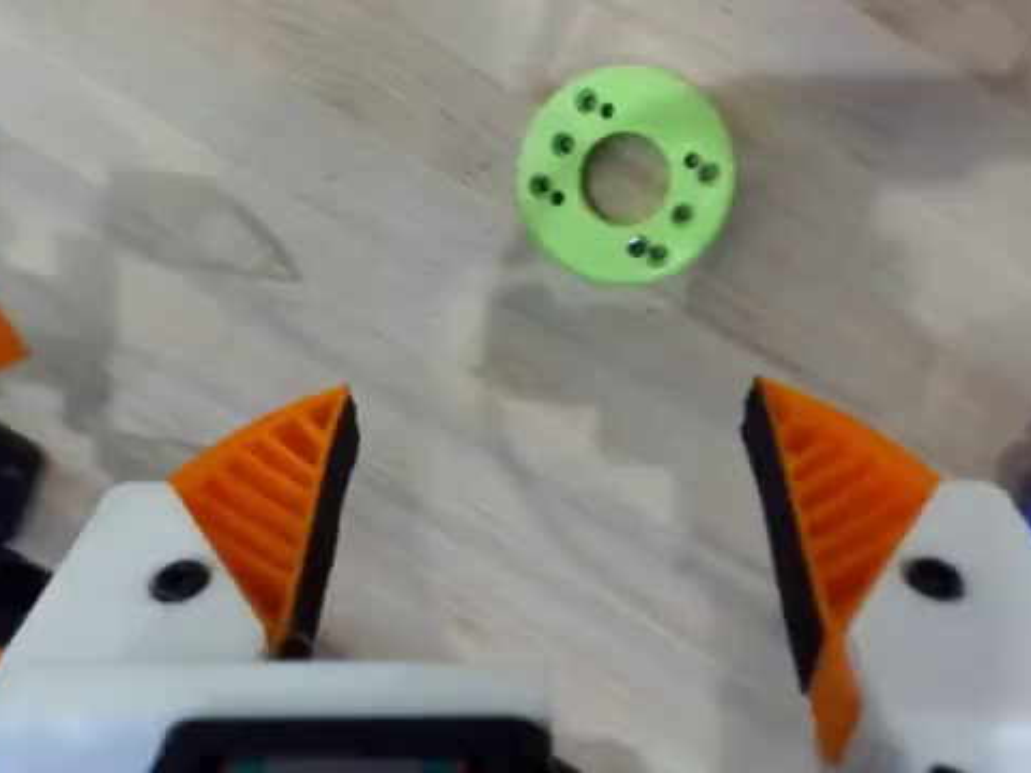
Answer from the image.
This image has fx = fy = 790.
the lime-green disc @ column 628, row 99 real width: 8.9 cm
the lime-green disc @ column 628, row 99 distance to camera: 31.5 cm
